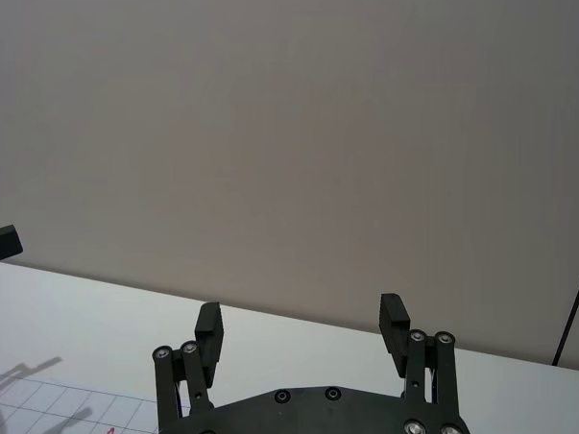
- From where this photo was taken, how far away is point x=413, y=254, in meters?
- approximately 0.394 meters
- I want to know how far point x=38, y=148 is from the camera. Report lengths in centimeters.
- approximately 45.9 centimeters
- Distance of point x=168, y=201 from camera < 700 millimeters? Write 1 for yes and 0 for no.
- 1
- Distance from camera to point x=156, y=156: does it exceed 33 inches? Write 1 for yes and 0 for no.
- 0
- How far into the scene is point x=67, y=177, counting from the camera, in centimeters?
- approximately 46.8 centimeters
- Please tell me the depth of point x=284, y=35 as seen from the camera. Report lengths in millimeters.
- approximately 335 millimeters
